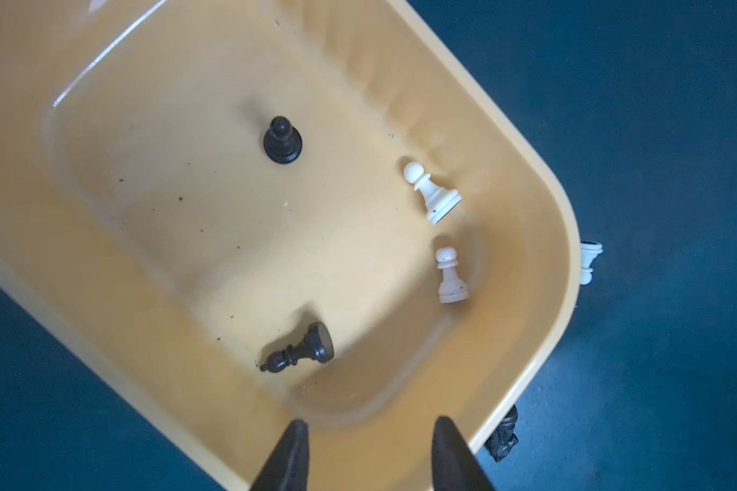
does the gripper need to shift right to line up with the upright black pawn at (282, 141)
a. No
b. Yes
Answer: a
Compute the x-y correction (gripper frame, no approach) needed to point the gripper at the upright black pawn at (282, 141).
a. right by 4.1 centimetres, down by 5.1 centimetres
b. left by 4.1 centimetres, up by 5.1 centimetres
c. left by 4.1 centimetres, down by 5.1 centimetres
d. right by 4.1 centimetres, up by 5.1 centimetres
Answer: b
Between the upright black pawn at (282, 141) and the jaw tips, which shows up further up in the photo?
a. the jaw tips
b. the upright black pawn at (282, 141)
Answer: b
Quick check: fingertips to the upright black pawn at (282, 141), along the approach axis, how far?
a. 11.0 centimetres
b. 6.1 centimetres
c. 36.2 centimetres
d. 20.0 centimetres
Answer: a
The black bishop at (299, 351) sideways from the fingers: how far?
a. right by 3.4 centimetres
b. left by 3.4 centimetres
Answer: b
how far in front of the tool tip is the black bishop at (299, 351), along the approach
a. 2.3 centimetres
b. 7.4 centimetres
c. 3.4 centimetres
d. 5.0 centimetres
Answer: b
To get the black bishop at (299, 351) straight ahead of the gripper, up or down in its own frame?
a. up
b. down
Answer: b
